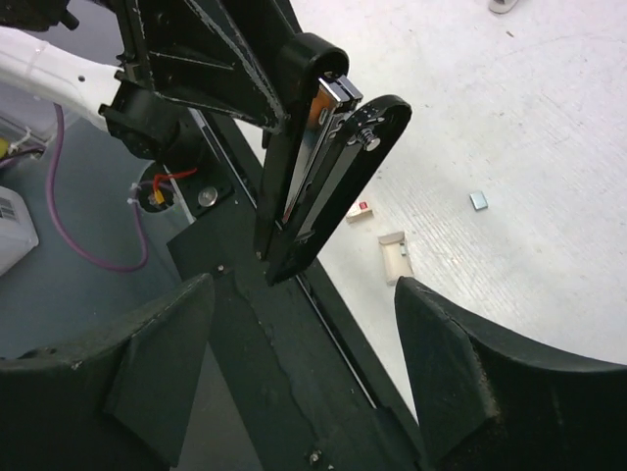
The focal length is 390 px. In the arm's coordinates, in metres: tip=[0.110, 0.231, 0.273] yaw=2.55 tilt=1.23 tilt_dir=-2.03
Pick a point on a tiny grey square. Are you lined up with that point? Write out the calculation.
Tiny grey square: pixel (477, 198)
Where the gripper would land if lowered vertically: (401, 338)
Error right in the image ≈ 0.091 m
Error up in the image ≈ 0.143 m
Image right, in the arm's axes = (cos(yaw), sin(yaw)) = (cos(2.55), sin(2.55)) = (-0.830, 0.558)
Image up, in the arm's axes = (-sin(yaw), cos(yaw)) = (-0.558, -0.830)
Move = error right * image right + error up * image up = 0.091 * (-0.830, 0.558) + 0.143 * (-0.558, -0.830) = (-0.155, -0.068) m
Goal = tip + move = (0.110, 0.231) + (-0.155, -0.068) = (-0.045, 0.163) m
Length of the move = sqrt((-0.155)^2 + (-0.068)^2) = 0.169 m
Lined up (within 0.02 m)? 0.169 >= 0.02, so no
